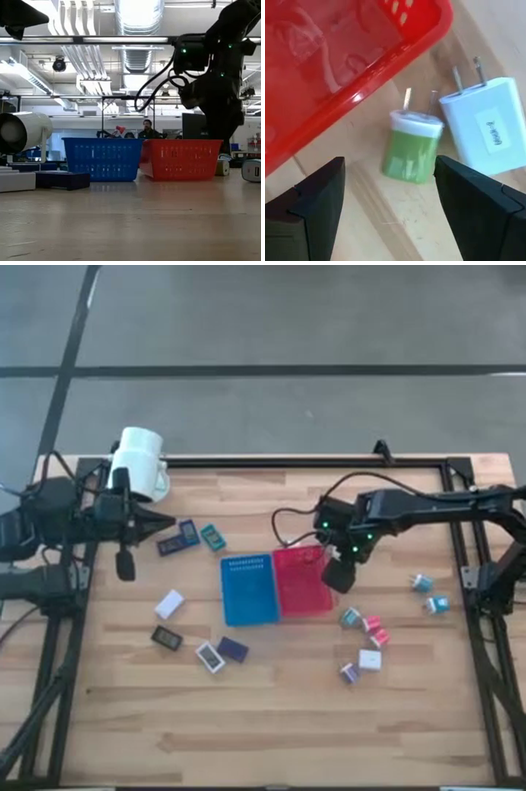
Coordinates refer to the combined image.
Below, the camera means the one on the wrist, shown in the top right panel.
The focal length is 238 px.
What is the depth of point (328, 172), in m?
0.086
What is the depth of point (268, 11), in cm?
15.0
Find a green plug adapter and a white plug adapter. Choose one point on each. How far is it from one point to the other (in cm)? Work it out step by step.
Green plug adapter: at (414, 149), depth ≈ 13.4 cm
White plug adapter: at (489, 125), depth ≈ 12.7 cm
Offset in the image plane ≈ 4.2 cm
Depth offset = 13.4 − 12.7 = 0.7 cm
Distance = √(offset in the image plane² + depth offset²) = √(4.2² + 0.7²) = 4.3 cm
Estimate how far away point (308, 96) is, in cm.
16.0
